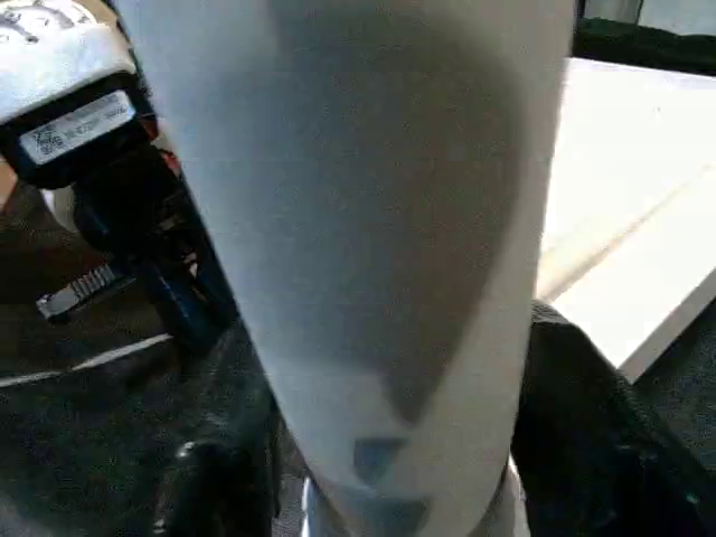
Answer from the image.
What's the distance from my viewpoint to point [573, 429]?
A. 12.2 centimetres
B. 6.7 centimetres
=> B
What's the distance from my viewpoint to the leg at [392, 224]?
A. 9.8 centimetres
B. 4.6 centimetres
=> B
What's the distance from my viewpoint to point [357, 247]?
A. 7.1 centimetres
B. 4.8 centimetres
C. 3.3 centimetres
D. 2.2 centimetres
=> B
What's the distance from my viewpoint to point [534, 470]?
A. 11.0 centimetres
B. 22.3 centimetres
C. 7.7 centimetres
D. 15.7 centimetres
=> C
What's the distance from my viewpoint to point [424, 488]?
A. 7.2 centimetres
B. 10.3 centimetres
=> A
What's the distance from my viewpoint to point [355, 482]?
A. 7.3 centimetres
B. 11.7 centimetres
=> A
